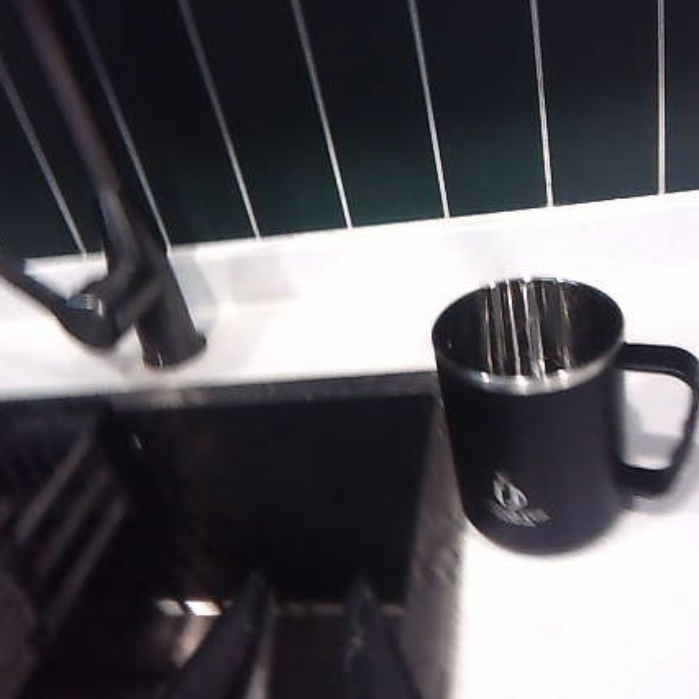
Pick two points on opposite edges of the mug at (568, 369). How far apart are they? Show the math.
Real span ≈ 12.2 cm
Endpoints: (552, 280), (599, 533)
Apparent span = √((599 - 552)² + (533 - 280)²) = 257 px
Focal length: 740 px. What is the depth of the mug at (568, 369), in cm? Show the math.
Depth = focal length × real span / apparent span = 740 × 12.2 / 257 = 35.1 cm
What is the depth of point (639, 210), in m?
0.531
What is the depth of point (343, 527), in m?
0.544
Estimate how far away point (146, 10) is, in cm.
51.3
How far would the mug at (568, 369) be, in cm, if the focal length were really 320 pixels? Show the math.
Depth = focal length × real span / apparent span = 320 × 12.2 / 257 = 15.2 cm
